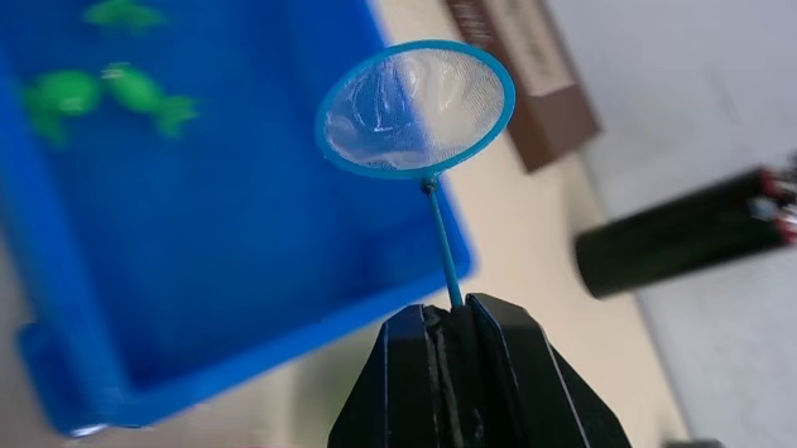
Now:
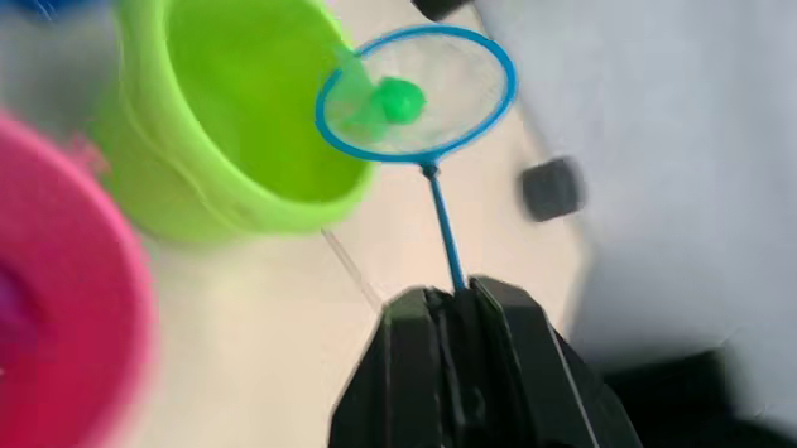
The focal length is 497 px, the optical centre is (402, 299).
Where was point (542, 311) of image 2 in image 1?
on the gripper
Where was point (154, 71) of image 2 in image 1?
hidden
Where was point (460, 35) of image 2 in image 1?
moved
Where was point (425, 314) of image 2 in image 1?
on the gripper
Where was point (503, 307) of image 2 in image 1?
on the gripper
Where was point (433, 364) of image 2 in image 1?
on the gripper
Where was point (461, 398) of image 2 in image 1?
on the gripper
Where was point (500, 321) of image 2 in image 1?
on the gripper
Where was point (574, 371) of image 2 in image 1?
on the gripper
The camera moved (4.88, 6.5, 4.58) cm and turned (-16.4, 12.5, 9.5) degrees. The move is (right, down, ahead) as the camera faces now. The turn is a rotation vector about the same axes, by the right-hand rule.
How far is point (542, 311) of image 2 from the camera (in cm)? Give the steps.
In image 1: it moves with the camera, so can't triangulate
Depth ~ 7.3 cm
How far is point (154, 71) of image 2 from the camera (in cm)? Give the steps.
In image 1: hidden, so can't triangulate
Depth ~ 16.0 cm
